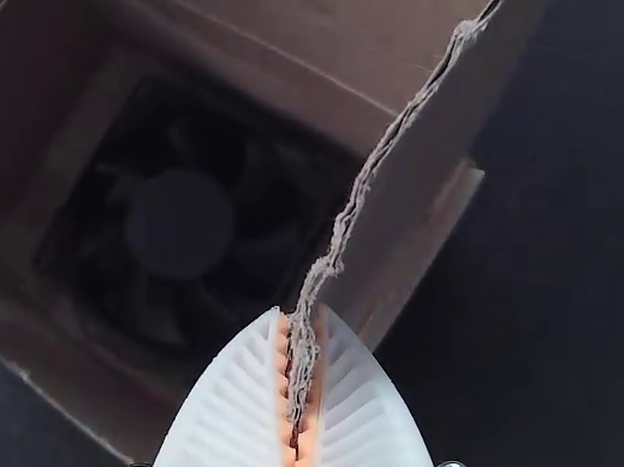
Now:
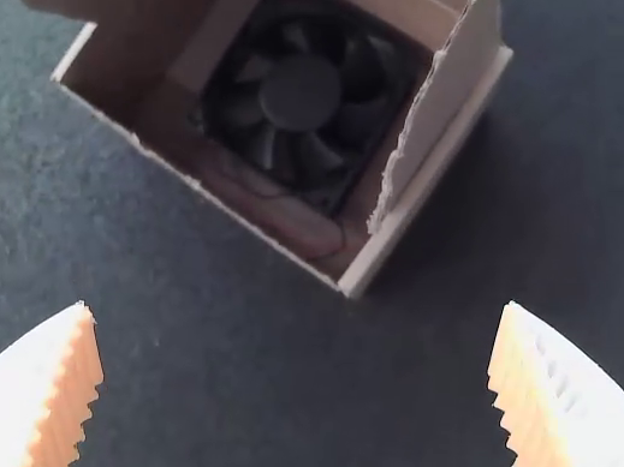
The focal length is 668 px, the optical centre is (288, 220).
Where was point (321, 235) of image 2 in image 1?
hidden
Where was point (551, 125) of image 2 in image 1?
[532, 241]
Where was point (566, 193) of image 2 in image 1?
[549, 333]
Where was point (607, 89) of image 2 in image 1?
[610, 182]
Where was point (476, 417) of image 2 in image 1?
out of view
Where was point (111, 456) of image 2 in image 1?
out of view
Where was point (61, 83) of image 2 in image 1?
out of view
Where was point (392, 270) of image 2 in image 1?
hidden
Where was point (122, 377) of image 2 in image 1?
out of view
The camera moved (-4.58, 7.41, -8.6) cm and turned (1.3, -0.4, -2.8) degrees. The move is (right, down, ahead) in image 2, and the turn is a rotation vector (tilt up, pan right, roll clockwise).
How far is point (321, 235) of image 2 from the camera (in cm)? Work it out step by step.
Match in image 1: hidden, so can't triangulate
Depth by eye: about 35.7 cm
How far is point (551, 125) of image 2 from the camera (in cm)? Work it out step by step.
Match in image 1: (532, 241)
Lens distortion: too large to triangulate
Depth by eye: about 34.7 cm
